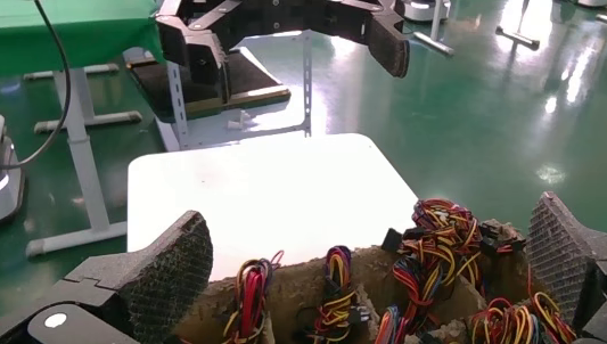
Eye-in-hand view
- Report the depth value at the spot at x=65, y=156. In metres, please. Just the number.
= 2.35
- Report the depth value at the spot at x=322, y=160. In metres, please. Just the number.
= 1.14
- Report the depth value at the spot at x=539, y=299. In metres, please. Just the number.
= 0.45
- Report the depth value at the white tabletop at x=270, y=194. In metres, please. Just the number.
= 1.04
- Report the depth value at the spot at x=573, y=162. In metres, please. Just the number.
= 2.51
